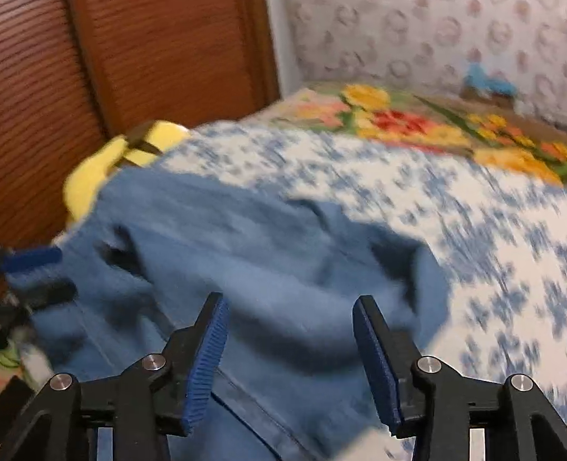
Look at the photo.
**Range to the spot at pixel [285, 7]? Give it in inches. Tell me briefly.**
The spot at pixel [285, 7] lies at roughly 74.5 inches from the camera.

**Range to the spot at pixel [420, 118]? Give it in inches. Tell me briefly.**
The spot at pixel [420, 118] lies at roughly 43.3 inches from the camera.

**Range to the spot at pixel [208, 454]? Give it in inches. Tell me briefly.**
The spot at pixel [208, 454] lies at roughly 5.9 inches from the camera.

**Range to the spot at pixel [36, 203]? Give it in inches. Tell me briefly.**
The spot at pixel [36, 203] lies at roughly 28.0 inches from the camera.

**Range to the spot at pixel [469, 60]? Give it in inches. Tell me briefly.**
The spot at pixel [469, 60] lies at roughly 60.1 inches from the camera.

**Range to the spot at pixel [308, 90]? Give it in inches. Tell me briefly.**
The spot at pixel [308, 90] lies at roughly 53.3 inches from the camera.

